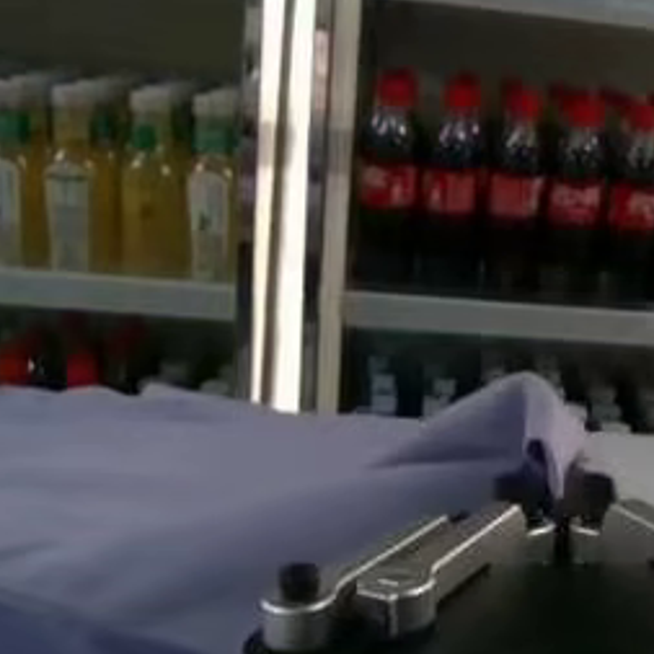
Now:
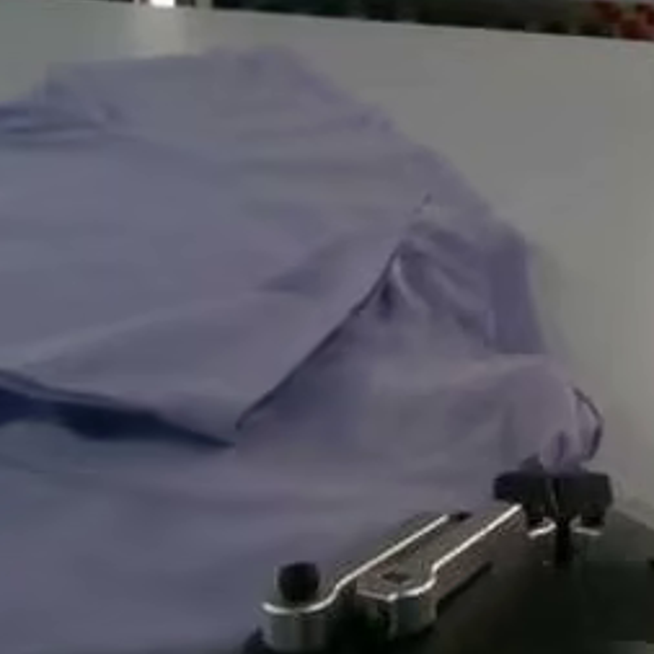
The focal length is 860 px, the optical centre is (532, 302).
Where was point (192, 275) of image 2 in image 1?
out of view
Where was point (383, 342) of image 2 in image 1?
out of view
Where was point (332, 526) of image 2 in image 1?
out of view
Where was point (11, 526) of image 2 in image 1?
out of view
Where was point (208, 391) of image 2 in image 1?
out of view
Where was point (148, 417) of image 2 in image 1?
out of view
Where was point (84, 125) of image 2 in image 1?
out of view
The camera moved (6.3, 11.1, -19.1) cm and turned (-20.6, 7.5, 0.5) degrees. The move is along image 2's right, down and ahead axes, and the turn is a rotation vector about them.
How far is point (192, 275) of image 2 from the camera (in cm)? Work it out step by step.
In image 1: out of view, so can't triangulate
Depth by eye: about 33.4 cm
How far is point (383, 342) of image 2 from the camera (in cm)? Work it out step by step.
In image 1: out of view, so can't triangulate
Depth by eye: about 31.1 cm
